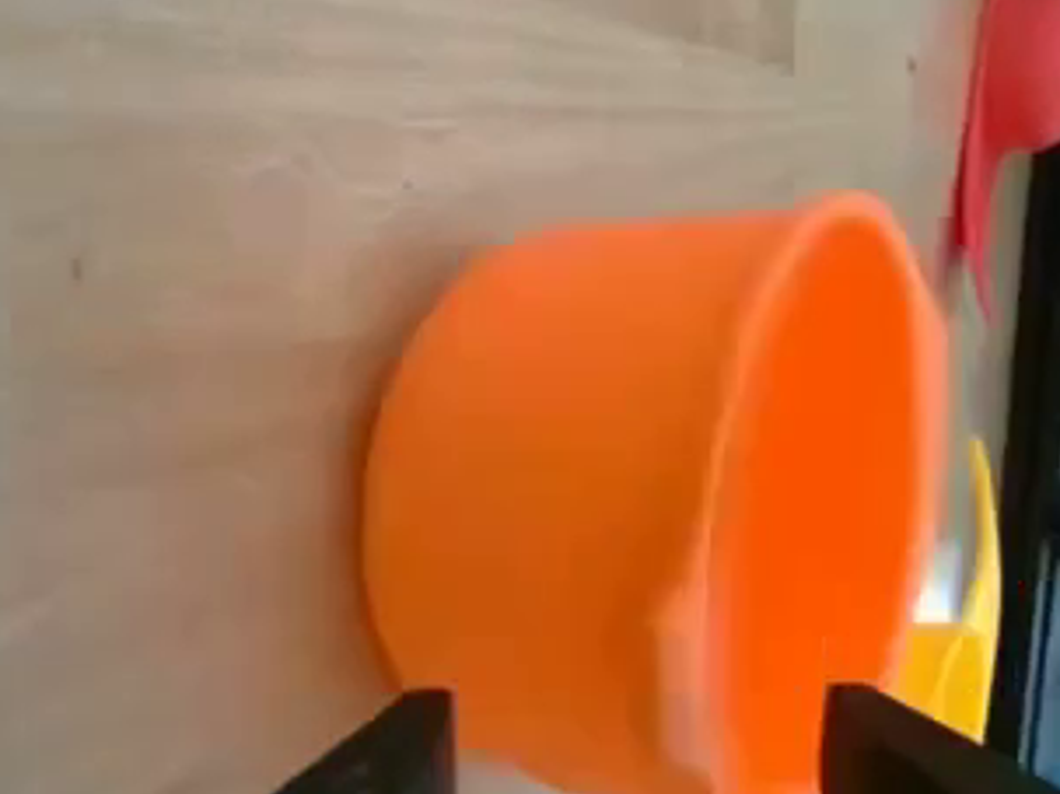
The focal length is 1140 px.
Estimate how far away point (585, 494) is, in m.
0.118
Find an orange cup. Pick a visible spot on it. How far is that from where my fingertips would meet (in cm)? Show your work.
Where the fingertips would meet: pixel (628, 747), depth ~ 11.0 cm
Orange cup: pixel (666, 421), depth ~ 11.3 cm
Ahead = object depth - fingertip depth = 11.3 - 11.0 = 0.3 cm
Right of the fingertips ~ 0.4 cm
Down from the fingertips ~ -3.2 cm
Total distance = sqrt(ahead**2 + right**2 + down**2) = sqrt(0.3**2 + 0.4**2 + (-3.2)**2) = 3.2 cm
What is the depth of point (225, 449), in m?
0.127
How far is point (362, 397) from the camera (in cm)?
14.5
